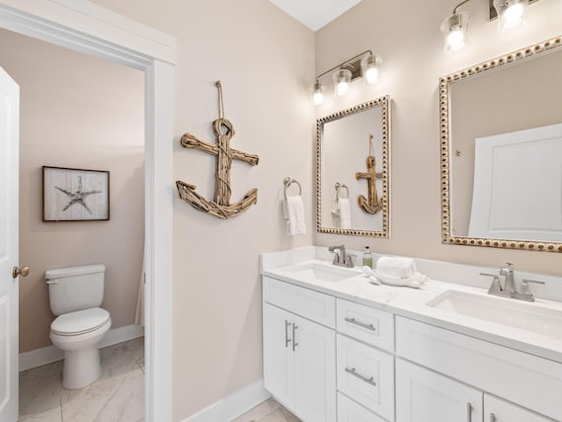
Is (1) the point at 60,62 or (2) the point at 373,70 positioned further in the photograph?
(1) the point at 60,62

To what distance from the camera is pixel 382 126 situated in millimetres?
1681

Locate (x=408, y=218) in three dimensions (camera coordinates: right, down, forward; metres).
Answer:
(0.77, 0.05, 1.57)

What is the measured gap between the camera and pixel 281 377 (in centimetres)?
163

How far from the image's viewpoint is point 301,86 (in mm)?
2053

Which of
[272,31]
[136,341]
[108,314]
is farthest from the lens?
[136,341]

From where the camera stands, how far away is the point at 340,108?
6.42ft

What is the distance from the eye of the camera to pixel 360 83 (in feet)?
6.03

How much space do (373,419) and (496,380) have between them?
0.56 meters

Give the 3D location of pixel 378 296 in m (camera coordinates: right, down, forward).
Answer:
(0.44, 0.39, 1.19)

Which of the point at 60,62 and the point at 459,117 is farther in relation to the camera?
the point at 60,62

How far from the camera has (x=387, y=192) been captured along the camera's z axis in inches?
65.0

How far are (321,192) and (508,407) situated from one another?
154cm

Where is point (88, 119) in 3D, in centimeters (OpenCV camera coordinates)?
(-173, -83, 249)

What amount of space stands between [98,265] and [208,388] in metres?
1.62

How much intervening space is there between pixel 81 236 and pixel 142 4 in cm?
201

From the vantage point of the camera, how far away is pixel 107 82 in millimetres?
2592

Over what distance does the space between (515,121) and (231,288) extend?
1.71m

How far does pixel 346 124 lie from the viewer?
191cm

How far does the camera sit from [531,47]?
114cm

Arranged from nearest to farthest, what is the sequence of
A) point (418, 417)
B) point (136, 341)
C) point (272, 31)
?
point (418, 417)
point (272, 31)
point (136, 341)

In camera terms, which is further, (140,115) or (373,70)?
(140,115)

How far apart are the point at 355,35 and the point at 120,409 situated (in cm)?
295
